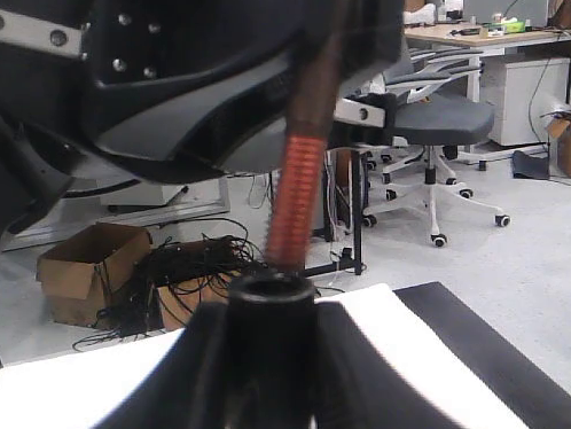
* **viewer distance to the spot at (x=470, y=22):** 13.1 ft
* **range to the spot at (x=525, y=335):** 6.4 ft
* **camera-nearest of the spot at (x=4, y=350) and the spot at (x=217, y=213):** the spot at (x=4, y=350)
